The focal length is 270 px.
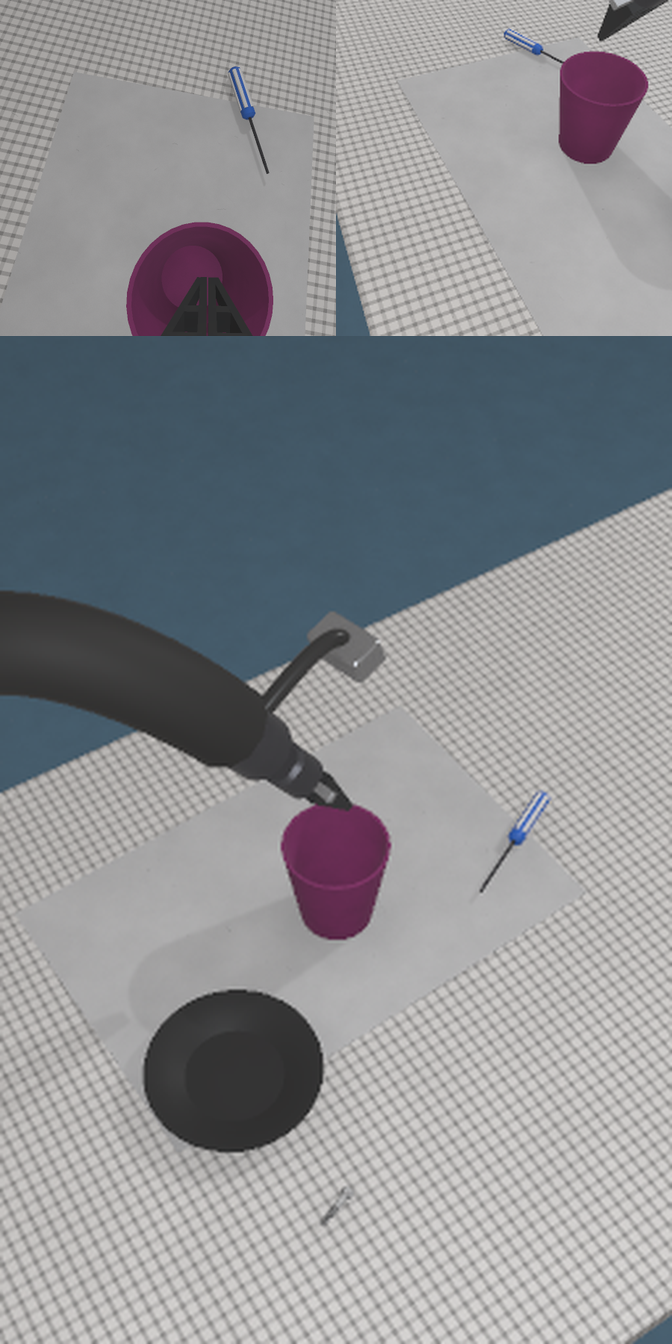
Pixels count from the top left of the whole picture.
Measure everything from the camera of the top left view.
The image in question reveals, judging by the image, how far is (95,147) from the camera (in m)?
0.298

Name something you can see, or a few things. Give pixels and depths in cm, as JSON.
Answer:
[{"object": "cup", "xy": [188, 263], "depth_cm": 26.0}, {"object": "screwdriver", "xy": [245, 103], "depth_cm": 28.9}]

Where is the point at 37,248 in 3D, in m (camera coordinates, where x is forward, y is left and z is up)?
(0.273, 0.119, -0.076)

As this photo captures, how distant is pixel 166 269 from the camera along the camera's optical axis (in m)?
0.259

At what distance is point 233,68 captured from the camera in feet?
0.989

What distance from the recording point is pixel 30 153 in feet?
0.980

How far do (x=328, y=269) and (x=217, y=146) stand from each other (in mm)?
171

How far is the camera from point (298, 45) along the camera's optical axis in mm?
327

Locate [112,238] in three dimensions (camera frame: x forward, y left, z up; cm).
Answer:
(27.3, 5.2, -6.9)

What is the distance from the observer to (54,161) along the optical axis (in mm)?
295

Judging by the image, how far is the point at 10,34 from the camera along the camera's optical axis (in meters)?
0.336

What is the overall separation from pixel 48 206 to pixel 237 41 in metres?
0.284

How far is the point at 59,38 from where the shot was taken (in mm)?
334
